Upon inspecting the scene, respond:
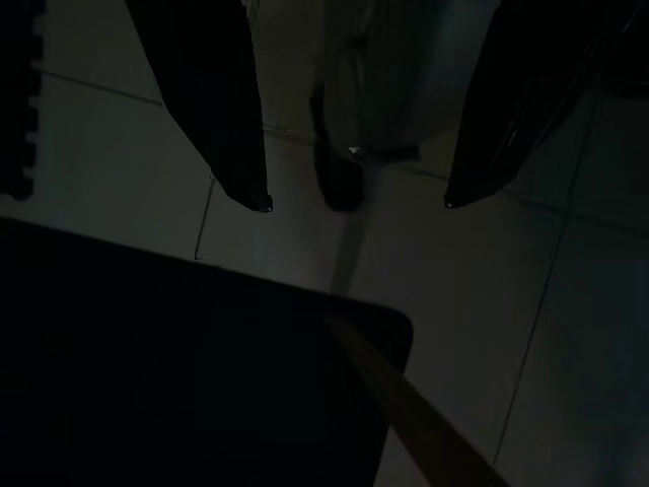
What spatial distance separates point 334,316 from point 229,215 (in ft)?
0.786

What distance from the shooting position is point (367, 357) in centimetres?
52.1

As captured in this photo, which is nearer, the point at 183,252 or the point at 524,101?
the point at 524,101

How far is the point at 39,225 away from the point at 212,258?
283 mm

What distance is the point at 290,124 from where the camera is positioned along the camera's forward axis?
25.26 inches

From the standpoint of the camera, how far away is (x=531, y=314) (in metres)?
0.705

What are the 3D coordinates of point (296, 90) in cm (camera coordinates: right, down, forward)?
(-4.6, -25.1, 63.4)

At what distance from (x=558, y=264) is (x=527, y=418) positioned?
0.935ft

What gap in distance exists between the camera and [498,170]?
0.088 m

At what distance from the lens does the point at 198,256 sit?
66.0 centimetres

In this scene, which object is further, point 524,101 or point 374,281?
point 374,281

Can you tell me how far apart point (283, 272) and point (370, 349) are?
0.206 meters

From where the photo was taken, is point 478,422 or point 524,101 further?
point 478,422

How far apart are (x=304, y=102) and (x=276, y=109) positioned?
0.046m

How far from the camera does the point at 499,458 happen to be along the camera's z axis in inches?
28.80

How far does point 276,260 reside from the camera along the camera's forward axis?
0.667 meters

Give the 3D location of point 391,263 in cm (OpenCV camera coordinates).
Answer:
(11.1, 2.2, 67.8)

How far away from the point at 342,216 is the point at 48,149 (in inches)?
18.80

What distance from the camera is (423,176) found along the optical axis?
26.08 inches

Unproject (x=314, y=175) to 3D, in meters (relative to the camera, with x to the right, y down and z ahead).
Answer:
(-0.017, -0.122, 0.654)

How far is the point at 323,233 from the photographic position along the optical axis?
0.666m
